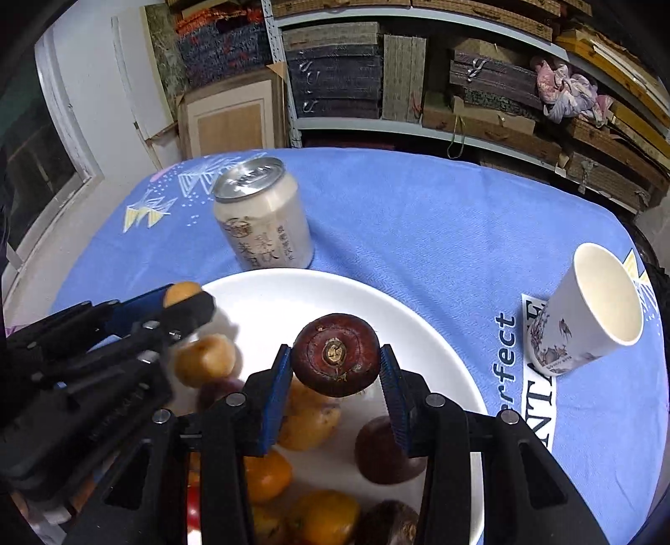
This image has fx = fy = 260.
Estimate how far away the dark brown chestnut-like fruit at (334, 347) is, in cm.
12.4
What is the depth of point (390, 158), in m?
0.296
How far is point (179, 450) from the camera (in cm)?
5.3
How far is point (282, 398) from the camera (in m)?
0.092
